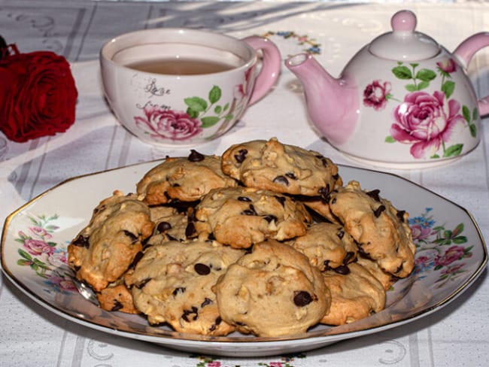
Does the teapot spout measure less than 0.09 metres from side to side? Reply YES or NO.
YES

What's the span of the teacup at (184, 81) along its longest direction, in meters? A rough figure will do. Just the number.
0.13

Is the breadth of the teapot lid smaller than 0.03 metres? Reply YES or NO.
NO

